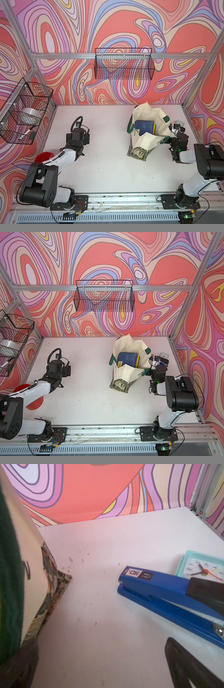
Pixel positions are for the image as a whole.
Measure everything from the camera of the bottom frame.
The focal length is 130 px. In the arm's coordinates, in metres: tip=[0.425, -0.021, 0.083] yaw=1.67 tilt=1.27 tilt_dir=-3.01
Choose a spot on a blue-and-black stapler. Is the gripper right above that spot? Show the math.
Blue-and-black stapler: pixel (185, 599)
Where the gripper would land: (110, 669)
Offset right in the image ≈ 0.085 m
Offset up in the image ≈ 0.048 m
Image right, in the arm's axes = (cos(yaw), sin(yaw)) = (cos(1.67), sin(1.67)) = (-0.099, 0.995)
Image up, in the arm's axes = (-sin(yaw), cos(yaw)) = (-0.995, -0.099)
Move = offset right × image right + offset up × image up = 0.085 × (-0.099, 0.995) + 0.048 × (-0.995, -0.099) = (-0.056, 0.080) m
New position = tip + move = (0.425, -0.021) + (-0.056, 0.080) = (0.369, 0.059) m
Distance to move = √((-0.056)² + 0.080²) = 0.098 m
Lined up (within 0.02 m)? 0.098 ≥ 0.02, so no
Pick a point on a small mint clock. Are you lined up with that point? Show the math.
Small mint clock: pixel (205, 567)
Where the gripper would land: (110, 669)
Offset right in the image ≈ 0.149 m
Offset up in the image ≈ 0.115 m
Image right, in the arm's axes = (cos(yaw), sin(yaw)) = (cos(1.67), sin(1.67)) = (-0.099, 0.995)
Image up, in the arm's axes = (-sin(yaw), cos(yaw)) = (-0.995, -0.099)
Move = offset right × image right + offset up × image up = 0.149 × (-0.099, 0.995) + 0.115 × (-0.995, -0.099) = (-0.129, 0.137) m
New position = tip + move = (0.425, -0.021) + (-0.129, 0.137) = (0.296, 0.116) m
Distance to move = √((-0.129)² + 0.137²) = 0.188 m
Lined up (within 0.02 m)? 0.188 ≥ 0.02, so no
